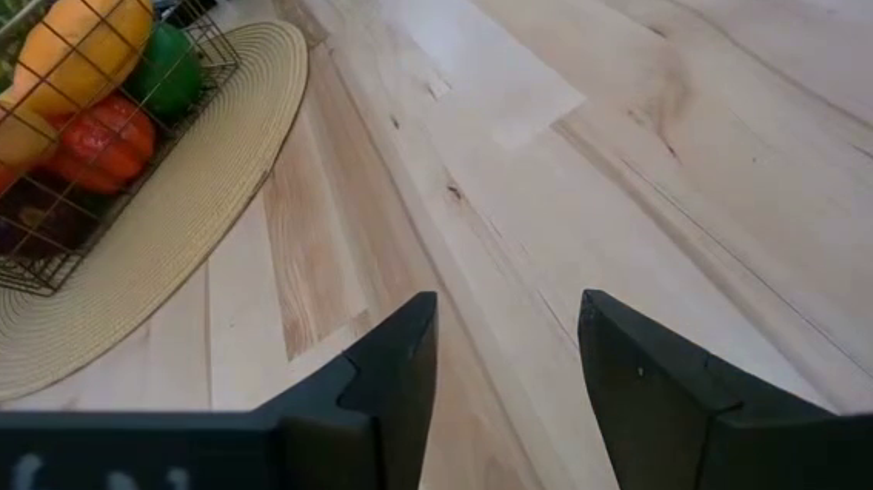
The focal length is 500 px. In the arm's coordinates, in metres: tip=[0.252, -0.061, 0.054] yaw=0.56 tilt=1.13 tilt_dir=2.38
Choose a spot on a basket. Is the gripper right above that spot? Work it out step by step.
Basket: at (73, 134)
Where the gripper would land: (591, 410)
Gap right in the image ≈ -0.316 m
Gap up in the image ≈ 0.222 m
Image right, in the arm's axes = (cos(yaw), sin(yaw)) = (cos(0.56), sin(0.56)) = (0.847, 0.531)
Image up, in the arm's axes = (-sin(yaw), cos(yaw)) = (-0.531, 0.847)
Move = gap right · image right + gap up · image up = -0.316 · (0.847, 0.531) + 0.222 · (-0.531, 0.847) = (-0.386, 0.020) m
Target = tip + move = (0.252, -0.061) + (-0.386, 0.020) = (-0.134, -0.041) m
Distance to move = √((-0.386)² + 0.020²) = 0.387 m
Lined up (within 0.02 m)? 0.387 ≥ 0.02, so no
